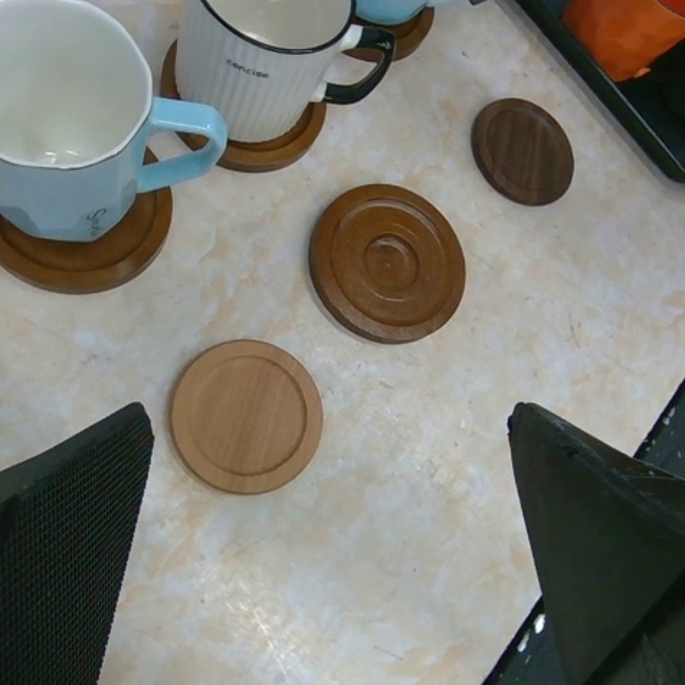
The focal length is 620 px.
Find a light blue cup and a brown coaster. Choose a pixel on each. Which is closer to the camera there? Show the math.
Light blue cup: pixel (42, 69), depth ≈ 29.3 cm
Brown coaster: pixel (384, 242), depth ≈ 41.8 cm
Compare the depths: 29.3 < 41.8
Closer to the camera: light blue cup
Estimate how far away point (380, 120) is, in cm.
44.9
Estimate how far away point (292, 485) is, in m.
0.367
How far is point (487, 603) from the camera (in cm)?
38.8
